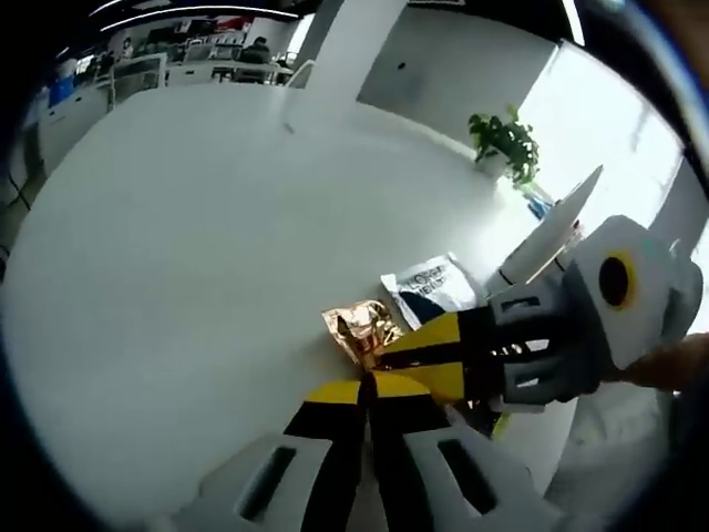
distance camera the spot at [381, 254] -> approx. 20.4 cm
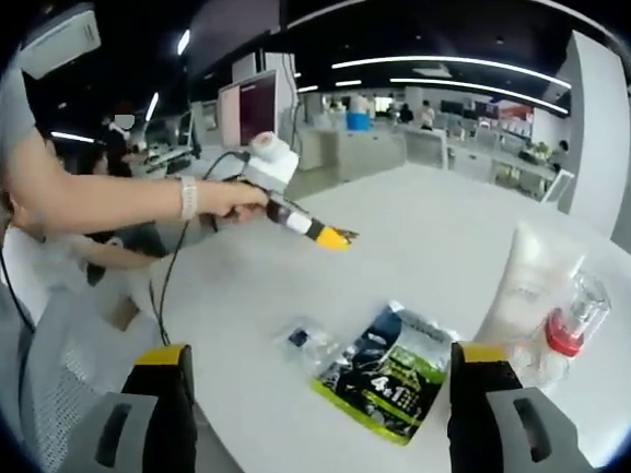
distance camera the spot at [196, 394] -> approx. 19.0 cm
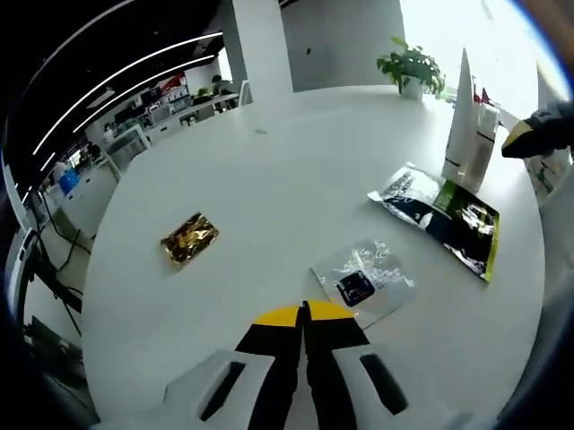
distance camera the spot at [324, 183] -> approx. 22.3 cm
